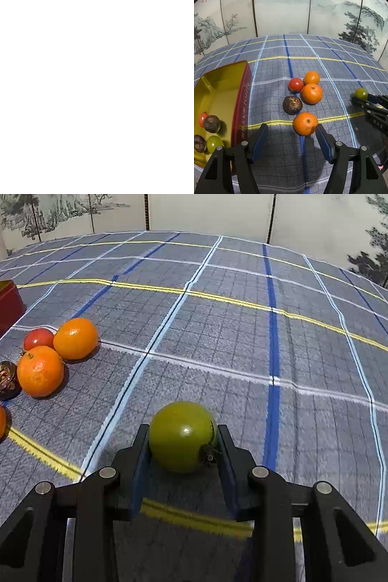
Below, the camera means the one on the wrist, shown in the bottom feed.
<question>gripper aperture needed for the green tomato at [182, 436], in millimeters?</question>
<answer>31 millimeters</answer>
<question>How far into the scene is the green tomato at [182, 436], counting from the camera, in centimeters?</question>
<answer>About 9.2 centimeters from the camera.</answer>
